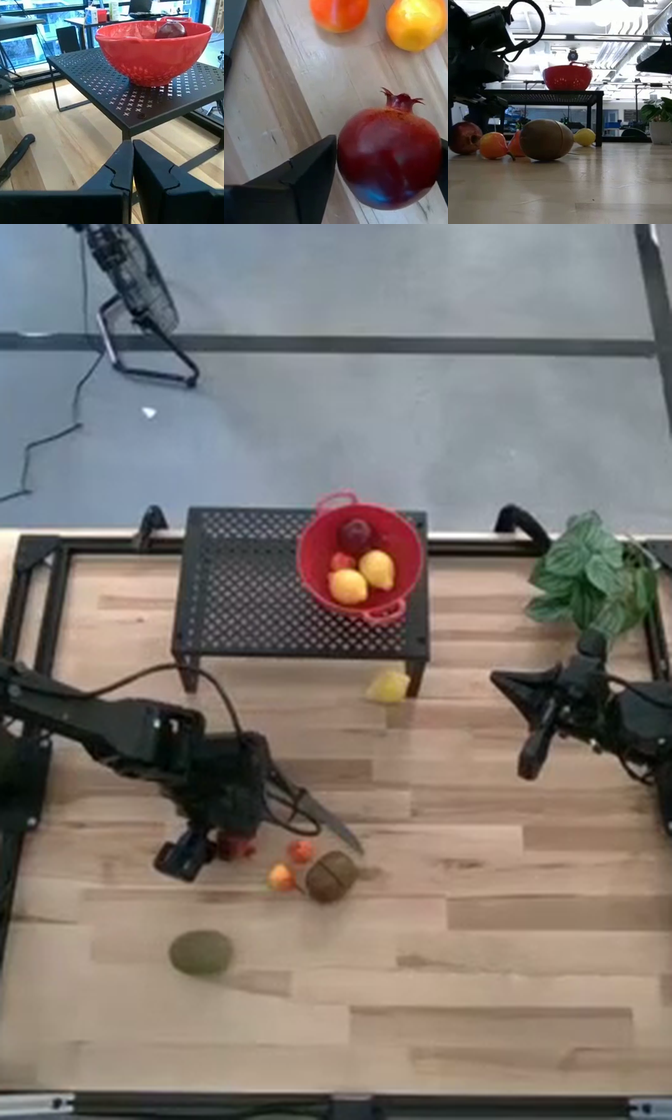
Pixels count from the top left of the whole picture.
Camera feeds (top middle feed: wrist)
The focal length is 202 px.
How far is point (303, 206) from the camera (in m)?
0.063
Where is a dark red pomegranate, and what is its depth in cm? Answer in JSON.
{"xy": [388, 149], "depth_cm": 7.9}
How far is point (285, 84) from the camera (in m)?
0.115
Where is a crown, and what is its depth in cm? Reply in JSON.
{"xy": [401, 99], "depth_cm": 9.7}
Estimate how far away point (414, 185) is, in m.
0.079
